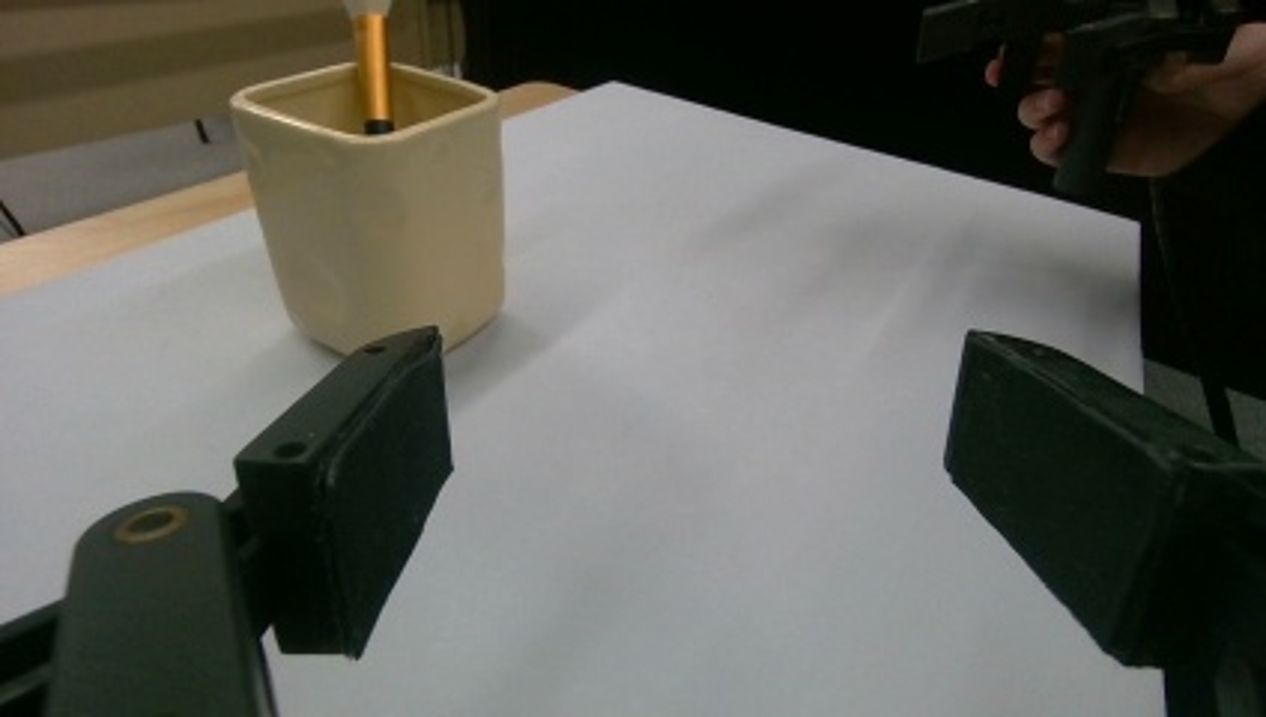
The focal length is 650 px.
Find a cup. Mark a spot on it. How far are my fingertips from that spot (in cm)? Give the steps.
Where the fingertips would meet: at (690, 370), depth ≈ 11.2 cm
Cup: at (380, 207), depth ≈ 23.8 cm
Ahead = object depth - fingertip depth = 23.8 - 11.2 = 12.6 cm
Right of the fingertips ≈ -10.2 cm
Down from the fingertips ≈ -5.8 cm
Total distance = sqrt(ahead^2 + right^2 + down^2) = sqrt(12.6^2 + (-10.2)^2 + (-5.8)^2) = 17.2 cm
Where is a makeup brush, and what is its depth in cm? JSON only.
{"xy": [374, 55], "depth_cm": 28.4}
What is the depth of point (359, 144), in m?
0.22
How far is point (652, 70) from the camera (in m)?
1.17
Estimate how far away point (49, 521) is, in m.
0.22
